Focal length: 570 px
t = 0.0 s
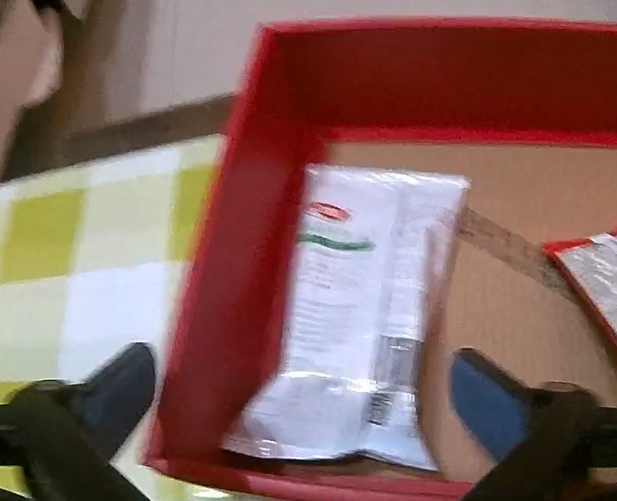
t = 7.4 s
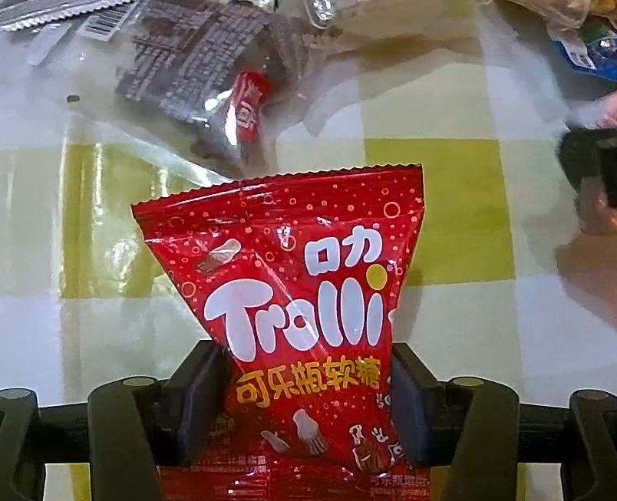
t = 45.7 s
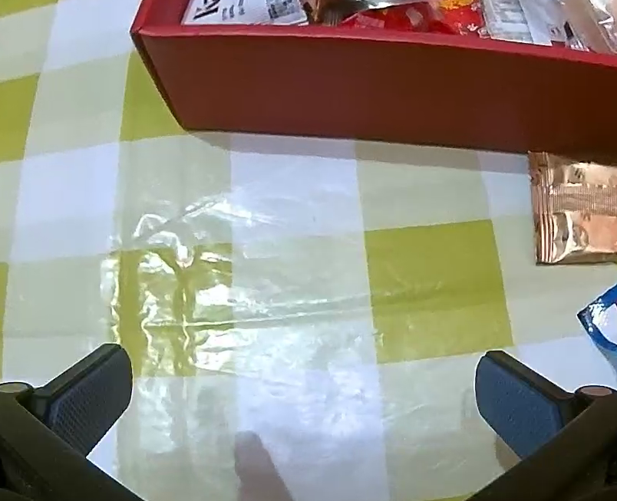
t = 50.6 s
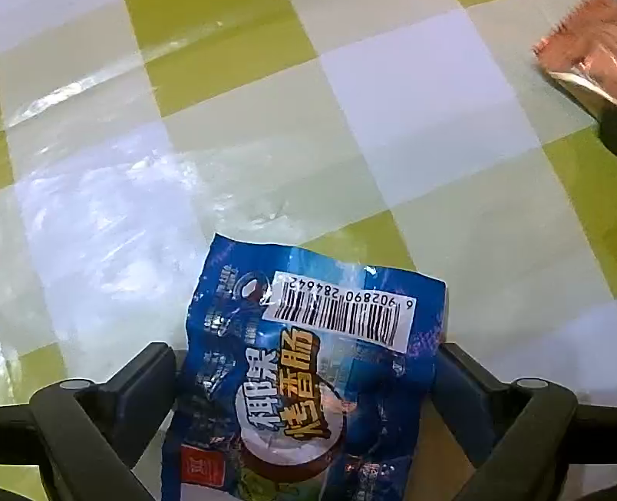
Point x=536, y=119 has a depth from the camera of 6.7 in.
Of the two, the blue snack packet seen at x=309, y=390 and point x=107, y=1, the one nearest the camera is the blue snack packet seen at x=309, y=390.
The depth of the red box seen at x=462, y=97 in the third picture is 8.2 in.
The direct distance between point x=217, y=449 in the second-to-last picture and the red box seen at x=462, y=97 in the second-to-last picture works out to 6.5 in.
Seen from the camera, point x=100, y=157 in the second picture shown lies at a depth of 7.5 in.
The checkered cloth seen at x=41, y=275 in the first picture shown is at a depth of 10.9 in.
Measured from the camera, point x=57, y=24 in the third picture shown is 11.5 in away.
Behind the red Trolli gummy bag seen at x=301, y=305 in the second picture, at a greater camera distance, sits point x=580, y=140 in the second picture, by 2.0 in.
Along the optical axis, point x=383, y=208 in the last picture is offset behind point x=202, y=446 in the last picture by 1.0 in.
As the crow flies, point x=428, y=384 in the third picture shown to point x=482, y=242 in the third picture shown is 2.5 in.
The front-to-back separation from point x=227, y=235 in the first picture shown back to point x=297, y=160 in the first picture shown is 2.5 in.
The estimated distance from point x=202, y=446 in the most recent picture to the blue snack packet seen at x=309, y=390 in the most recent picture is 1.3 in.
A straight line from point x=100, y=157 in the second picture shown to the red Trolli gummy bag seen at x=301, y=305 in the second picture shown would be 3.9 in long.
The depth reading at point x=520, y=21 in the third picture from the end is 8.8 in.
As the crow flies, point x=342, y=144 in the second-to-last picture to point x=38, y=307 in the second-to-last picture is 6.1 in.
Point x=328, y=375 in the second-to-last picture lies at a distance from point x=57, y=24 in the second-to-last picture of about 9.8 in.
